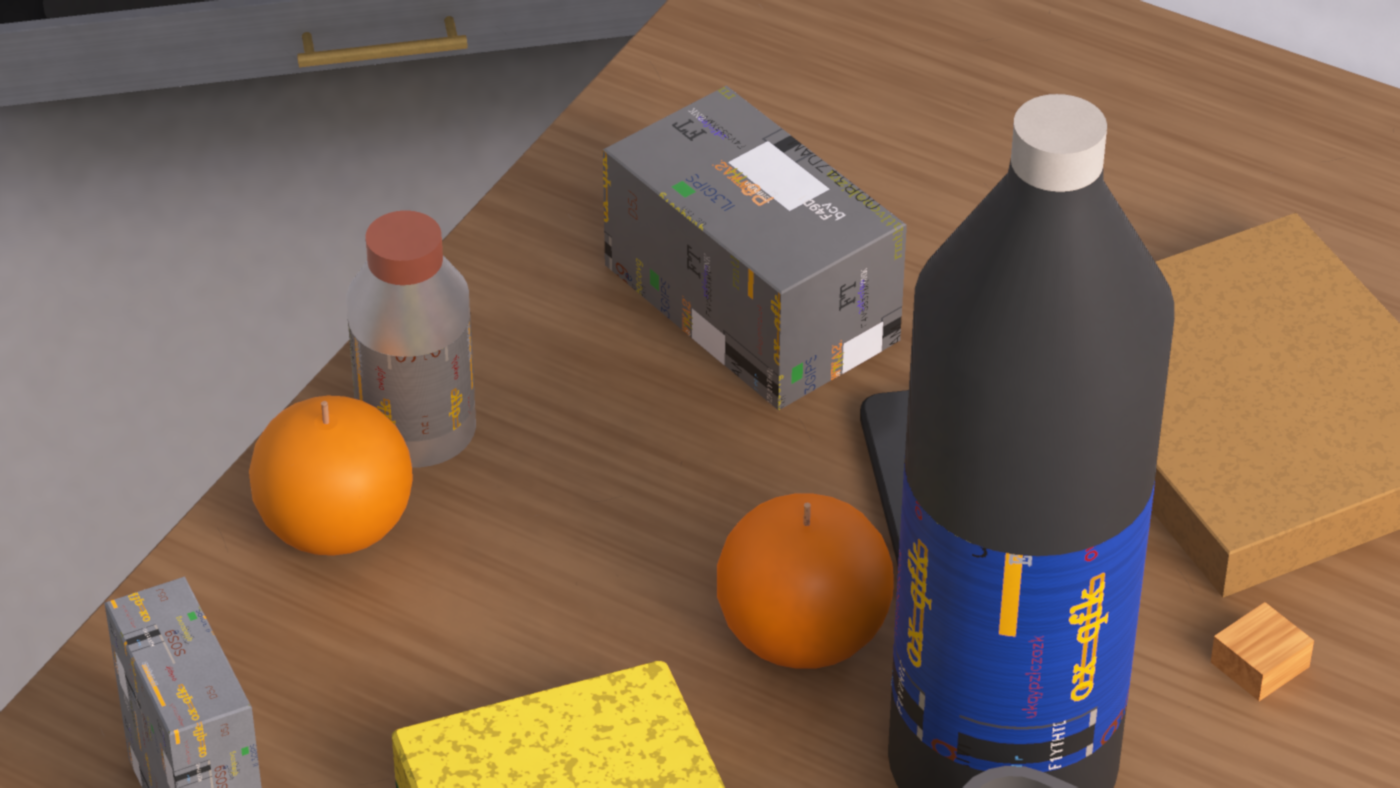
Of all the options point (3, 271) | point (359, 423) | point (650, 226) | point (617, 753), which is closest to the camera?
point (617, 753)

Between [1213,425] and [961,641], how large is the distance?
23.5cm

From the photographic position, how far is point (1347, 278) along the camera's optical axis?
158.2 cm

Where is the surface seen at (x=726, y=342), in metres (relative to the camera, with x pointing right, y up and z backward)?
(0.011, 0.022, -1.569)

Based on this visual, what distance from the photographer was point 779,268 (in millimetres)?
1525

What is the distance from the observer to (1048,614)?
4.292ft

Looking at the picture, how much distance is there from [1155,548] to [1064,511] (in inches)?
9.45

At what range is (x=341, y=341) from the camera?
293.3cm

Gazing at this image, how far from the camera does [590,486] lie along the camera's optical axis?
1.529 m

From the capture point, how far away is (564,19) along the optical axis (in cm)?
302.6

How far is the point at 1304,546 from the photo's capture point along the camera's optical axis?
1.488 metres

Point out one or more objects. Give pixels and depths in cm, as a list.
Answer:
- bottle (1028, 471): 125.9 cm
- box (179, 694): 132.9 cm

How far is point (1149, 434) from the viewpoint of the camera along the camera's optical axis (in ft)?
4.183

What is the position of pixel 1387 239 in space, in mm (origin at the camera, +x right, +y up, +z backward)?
(300, 68, -1640)

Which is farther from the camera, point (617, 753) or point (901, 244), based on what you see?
point (901, 244)

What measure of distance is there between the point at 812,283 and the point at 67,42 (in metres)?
1.543

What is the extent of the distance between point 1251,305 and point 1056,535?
0.321m

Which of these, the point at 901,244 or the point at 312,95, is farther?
the point at 312,95
